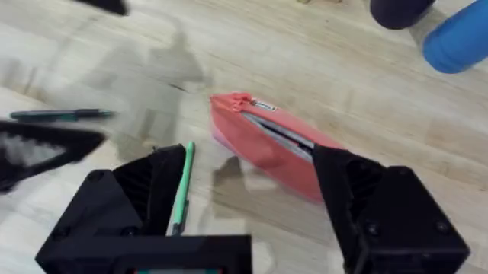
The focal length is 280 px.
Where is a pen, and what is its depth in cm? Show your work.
Position in the image: (34, 116)
Edges: (11, 117), (114, 114)
Span in pixels = sqrt((114 - 11)^2 + (117 - 114)^2) = 103 px
Actual span: about 14.8 cm
Depth = focal length * actual span / span in pixels = 280 * 14.8 / 103 = 40.2 cm
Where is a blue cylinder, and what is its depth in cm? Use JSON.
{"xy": [456, 42], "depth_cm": 36.5}
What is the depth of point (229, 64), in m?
0.42
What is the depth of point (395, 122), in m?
0.41
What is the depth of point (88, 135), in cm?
20.2
